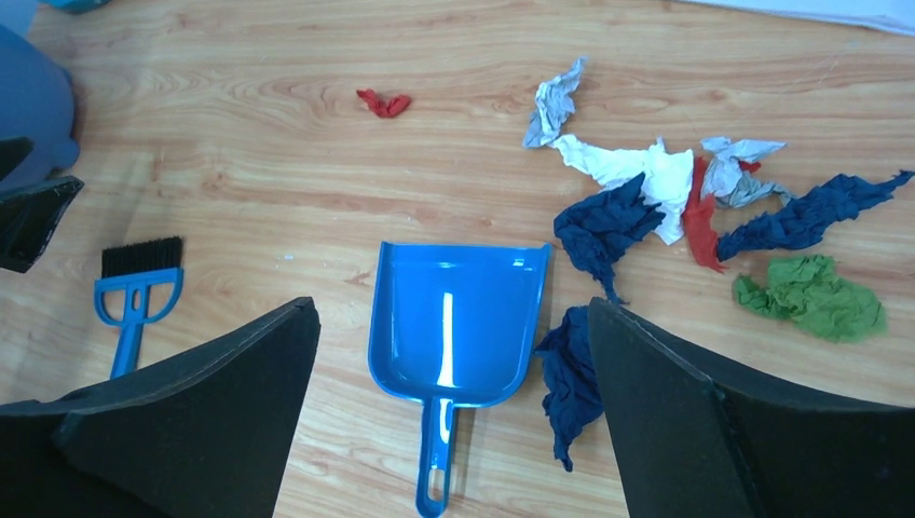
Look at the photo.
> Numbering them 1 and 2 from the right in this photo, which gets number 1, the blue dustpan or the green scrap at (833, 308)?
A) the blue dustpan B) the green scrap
B
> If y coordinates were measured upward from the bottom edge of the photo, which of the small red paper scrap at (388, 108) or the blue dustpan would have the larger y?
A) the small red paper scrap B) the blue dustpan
A
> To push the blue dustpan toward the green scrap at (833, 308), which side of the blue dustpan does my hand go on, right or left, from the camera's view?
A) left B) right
A
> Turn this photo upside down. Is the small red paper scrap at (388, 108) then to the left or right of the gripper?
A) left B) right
B
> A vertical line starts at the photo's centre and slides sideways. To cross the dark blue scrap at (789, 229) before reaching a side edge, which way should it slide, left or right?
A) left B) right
B
